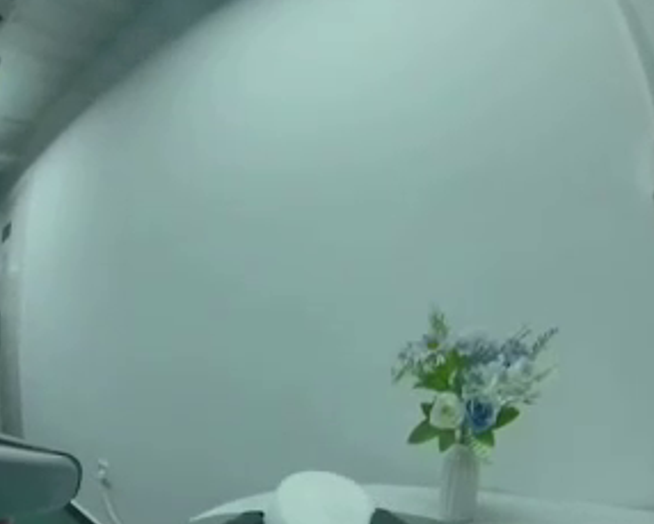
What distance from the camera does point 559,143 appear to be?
0.575 meters

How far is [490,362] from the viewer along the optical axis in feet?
1.304

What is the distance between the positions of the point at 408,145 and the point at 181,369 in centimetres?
83.9

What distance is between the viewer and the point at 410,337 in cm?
64.0

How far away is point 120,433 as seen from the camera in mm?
1069

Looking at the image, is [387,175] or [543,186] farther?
[387,175]

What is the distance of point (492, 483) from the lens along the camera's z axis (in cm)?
50.3

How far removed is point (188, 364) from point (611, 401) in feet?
3.301

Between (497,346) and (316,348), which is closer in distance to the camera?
(497,346)

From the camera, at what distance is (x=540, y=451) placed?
482 millimetres

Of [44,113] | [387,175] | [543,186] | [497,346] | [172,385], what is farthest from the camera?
[44,113]

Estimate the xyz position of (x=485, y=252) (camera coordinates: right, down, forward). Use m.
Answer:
(0.286, -0.024, 0.605)

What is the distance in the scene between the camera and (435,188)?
0.673 meters

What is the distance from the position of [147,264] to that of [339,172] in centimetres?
72.5

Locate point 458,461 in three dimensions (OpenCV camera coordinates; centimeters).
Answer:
(19.8, 28.2, 43.0)

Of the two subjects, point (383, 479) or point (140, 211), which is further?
point (140, 211)

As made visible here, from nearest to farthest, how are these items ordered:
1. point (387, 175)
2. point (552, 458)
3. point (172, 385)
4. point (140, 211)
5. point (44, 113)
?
point (552, 458) → point (387, 175) → point (172, 385) → point (140, 211) → point (44, 113)

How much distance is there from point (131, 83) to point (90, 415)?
57.82 inches

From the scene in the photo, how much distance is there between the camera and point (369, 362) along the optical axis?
667 millimetres

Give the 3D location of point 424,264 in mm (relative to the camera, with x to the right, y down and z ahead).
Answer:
(185, 1, 656)

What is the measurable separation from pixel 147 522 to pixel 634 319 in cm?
153.2

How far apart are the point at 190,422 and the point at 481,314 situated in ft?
2.713

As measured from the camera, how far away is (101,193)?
1.360 meters
